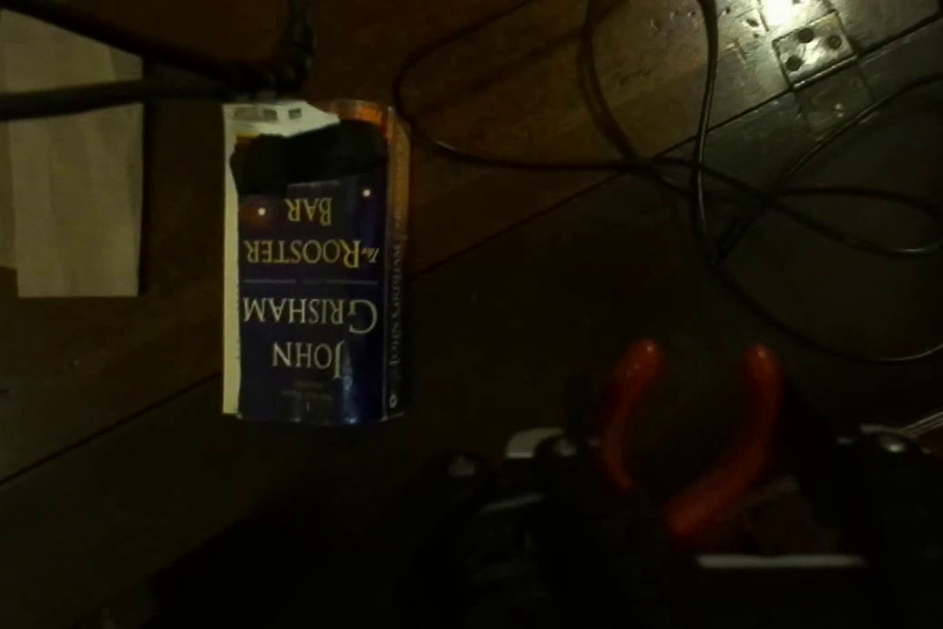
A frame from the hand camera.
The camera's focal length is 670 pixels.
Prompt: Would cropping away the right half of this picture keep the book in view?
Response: yes

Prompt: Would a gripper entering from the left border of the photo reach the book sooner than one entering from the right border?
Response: yes

